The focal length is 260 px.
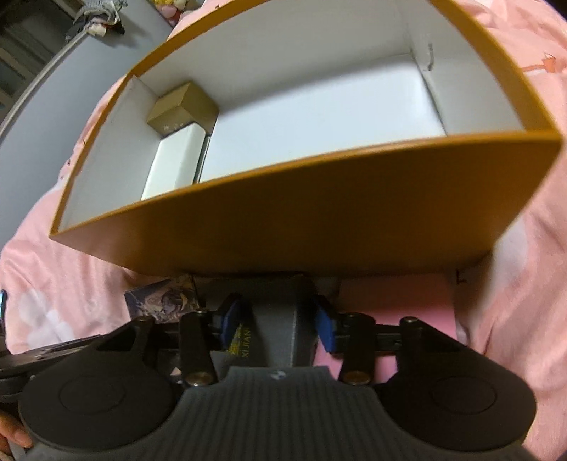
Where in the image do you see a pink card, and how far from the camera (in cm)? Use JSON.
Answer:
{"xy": [397, 294], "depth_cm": 13.6}

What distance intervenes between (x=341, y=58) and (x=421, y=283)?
0.225 meters

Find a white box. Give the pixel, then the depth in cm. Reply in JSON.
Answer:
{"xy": [174, 163], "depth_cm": 25.0}

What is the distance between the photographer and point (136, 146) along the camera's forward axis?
252 millimetres

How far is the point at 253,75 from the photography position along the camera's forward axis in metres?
0.249

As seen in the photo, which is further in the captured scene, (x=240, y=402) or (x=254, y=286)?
(x=254, y=286)

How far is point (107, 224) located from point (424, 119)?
22.4cm

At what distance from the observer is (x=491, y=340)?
9.5 centimetres

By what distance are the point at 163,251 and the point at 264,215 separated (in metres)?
0.090

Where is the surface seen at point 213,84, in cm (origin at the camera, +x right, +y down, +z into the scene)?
(-7.6, -17.7, 26.1)

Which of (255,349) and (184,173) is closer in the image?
(255,349)

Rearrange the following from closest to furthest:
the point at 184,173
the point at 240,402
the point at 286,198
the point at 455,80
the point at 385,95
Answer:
the point at 240,402 < the point at 286,198 < the point at 455,80 < the point at 385,95 < the point at 184,173

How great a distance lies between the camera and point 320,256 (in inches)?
4.72

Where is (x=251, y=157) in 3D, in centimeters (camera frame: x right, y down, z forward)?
(-2.6, -7.5, 23.9)

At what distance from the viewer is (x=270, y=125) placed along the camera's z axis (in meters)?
0.243

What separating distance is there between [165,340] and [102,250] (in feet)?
0.418

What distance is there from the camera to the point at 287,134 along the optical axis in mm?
228

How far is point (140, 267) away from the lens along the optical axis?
200 mm

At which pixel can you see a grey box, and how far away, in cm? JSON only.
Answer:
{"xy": [280, 326], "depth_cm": 12.7}

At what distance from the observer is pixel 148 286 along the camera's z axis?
0.176 m

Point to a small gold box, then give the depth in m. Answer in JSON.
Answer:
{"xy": [184, 106], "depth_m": 0.243}
